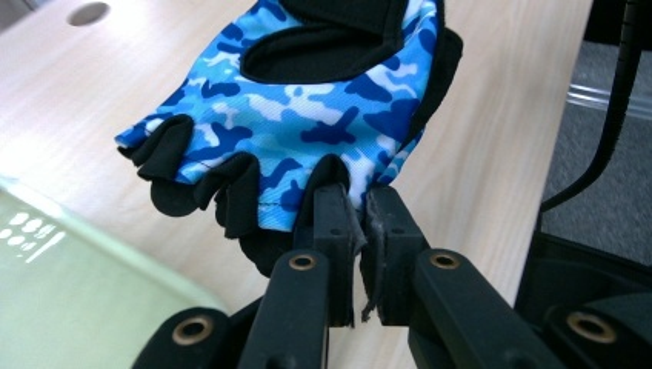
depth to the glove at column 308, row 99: 8.7 cm
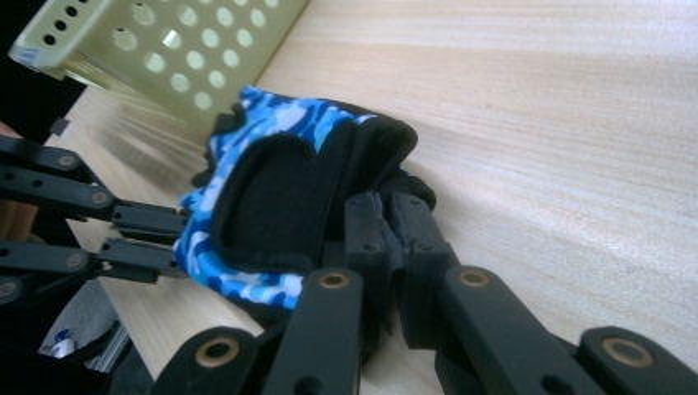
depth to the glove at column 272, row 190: 11.9 cm
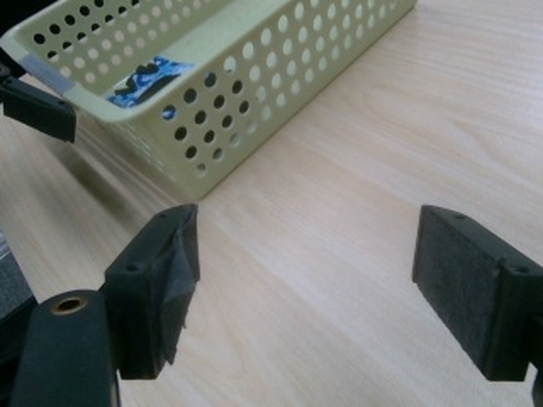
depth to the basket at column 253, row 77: 22.8 cm
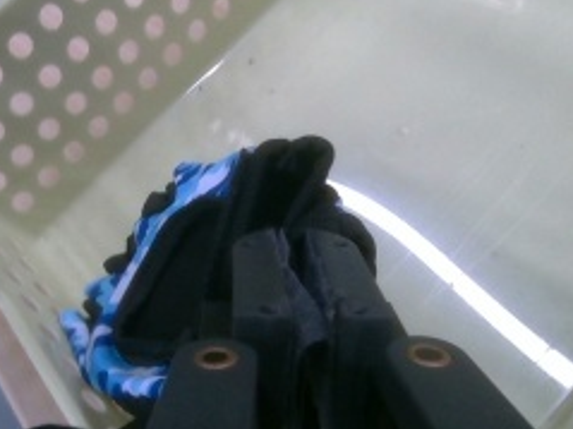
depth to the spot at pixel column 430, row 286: 17.3 cm
